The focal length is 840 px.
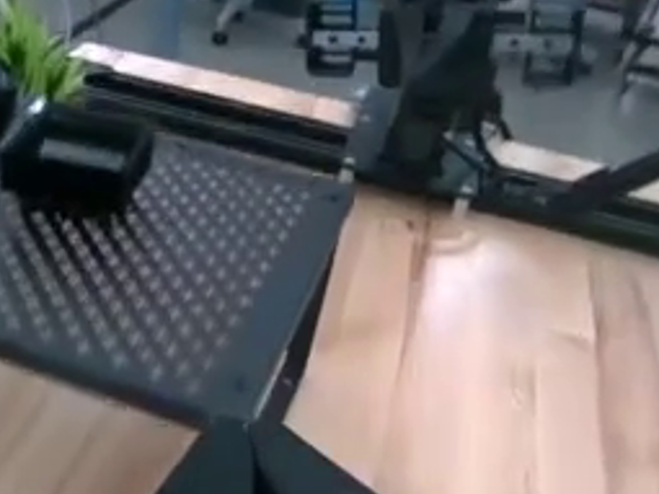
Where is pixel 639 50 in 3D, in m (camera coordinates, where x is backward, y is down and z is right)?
(-3.561, -0.745, 1.161)

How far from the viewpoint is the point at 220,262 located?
0.403 meters

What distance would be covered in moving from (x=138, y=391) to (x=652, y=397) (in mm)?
432

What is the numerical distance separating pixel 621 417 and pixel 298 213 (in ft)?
0.939

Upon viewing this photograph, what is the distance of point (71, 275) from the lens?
36.7cm

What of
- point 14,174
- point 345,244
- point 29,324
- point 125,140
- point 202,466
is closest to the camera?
point 202,466

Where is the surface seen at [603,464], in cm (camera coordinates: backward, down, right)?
(-55.2, 13.7, 16.8)

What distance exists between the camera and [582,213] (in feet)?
2.652

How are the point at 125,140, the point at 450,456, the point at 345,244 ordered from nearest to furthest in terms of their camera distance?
the point at 125,140 < the point at 450,456 < the point at 345,244

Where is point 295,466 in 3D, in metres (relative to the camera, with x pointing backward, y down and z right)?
(-0.087, 0.023, -0.004)

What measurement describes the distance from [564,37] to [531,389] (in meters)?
0.234

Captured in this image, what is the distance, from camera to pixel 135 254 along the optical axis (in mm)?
392

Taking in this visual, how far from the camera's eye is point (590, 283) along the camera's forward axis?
29.31 inches

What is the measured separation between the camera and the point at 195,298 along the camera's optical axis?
374 mm

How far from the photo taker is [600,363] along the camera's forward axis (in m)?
0.647

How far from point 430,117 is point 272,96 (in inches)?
8.03

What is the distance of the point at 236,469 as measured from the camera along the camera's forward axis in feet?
0.279

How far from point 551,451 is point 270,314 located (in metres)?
0.262

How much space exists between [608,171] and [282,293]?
48.9 cm

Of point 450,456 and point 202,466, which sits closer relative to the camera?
point 202,466

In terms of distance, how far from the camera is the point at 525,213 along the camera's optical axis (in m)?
0.809

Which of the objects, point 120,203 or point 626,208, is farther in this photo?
point 626,208

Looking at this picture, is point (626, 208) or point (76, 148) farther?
point (626, 208)
